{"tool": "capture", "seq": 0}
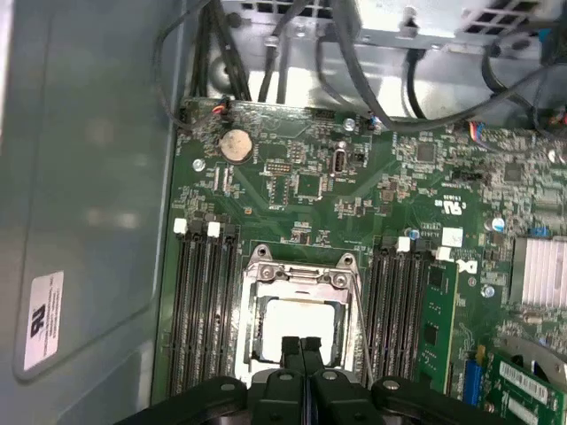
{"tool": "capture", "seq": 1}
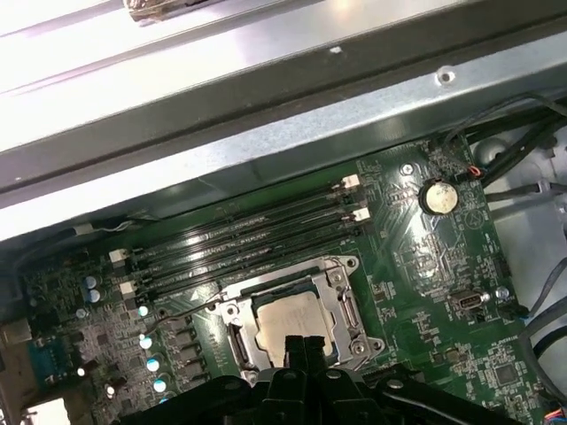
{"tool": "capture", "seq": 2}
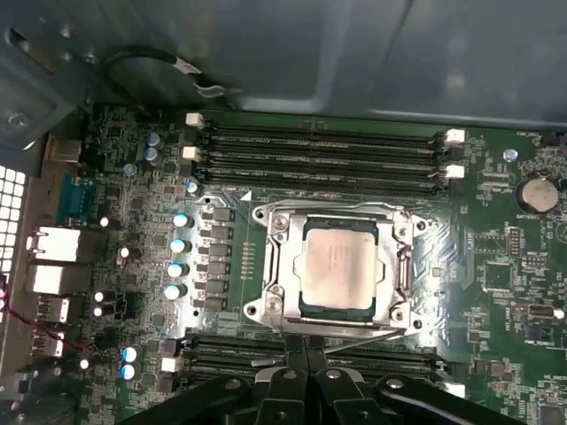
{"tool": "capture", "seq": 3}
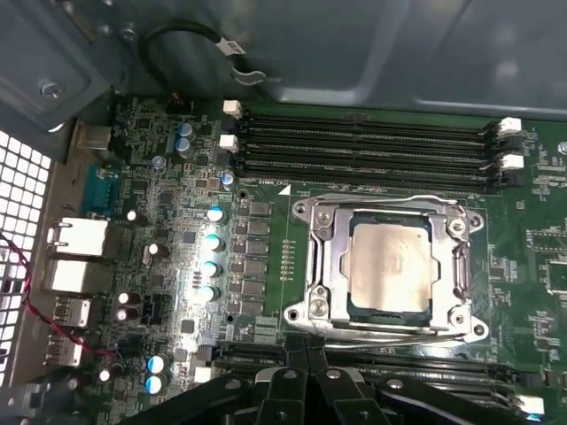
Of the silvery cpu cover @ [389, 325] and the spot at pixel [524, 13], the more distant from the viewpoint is the silvery cpu cover @ [389, 325].
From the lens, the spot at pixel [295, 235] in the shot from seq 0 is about 8.9 in away.
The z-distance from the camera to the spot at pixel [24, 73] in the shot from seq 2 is 5.5 in.
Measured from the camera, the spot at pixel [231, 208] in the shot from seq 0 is 9.0 in away.
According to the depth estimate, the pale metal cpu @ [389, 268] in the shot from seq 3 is 6.9 in from the camera.
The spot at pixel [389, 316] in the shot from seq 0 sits 8.8 in from the camera.
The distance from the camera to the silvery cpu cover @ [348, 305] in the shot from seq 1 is 8.6 in.
